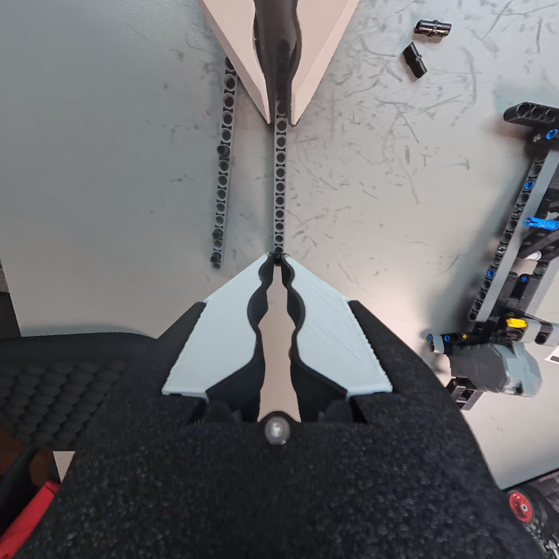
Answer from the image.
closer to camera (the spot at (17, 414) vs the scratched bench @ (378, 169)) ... the scratched bench @ (378, 169)
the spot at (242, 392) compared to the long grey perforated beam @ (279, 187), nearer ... the spot at (242, 392)
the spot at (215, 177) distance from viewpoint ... 0.148 meters
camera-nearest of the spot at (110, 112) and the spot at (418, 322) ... the spot at (110, 112)
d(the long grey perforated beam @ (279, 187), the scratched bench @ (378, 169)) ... 0.062 meters
